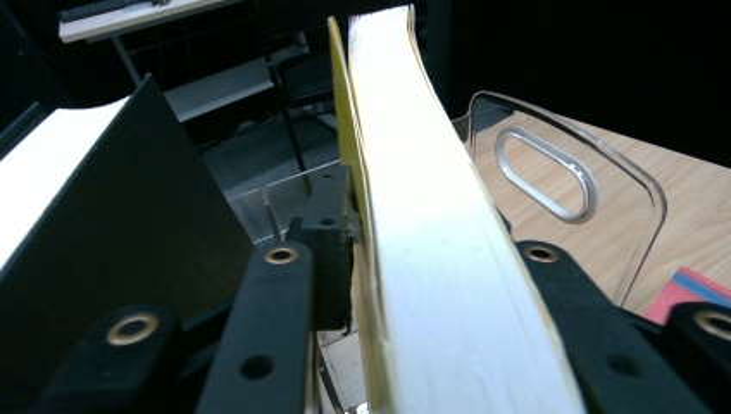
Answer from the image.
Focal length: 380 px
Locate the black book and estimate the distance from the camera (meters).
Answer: (111, 214), 0.10 metres
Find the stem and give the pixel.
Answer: I'd need a view that shows the stem, and this one doesn't.
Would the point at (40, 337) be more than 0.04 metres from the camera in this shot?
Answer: Yes.
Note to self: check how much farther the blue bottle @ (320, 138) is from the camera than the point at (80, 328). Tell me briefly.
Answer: There isn't a blue bottle in this view.
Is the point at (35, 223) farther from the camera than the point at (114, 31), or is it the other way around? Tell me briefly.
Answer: The point at (114, 31) is further away.
